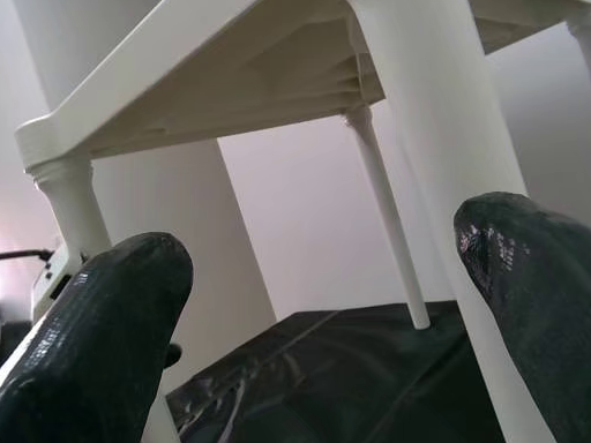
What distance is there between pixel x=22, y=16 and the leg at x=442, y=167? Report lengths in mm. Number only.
1033

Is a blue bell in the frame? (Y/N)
N

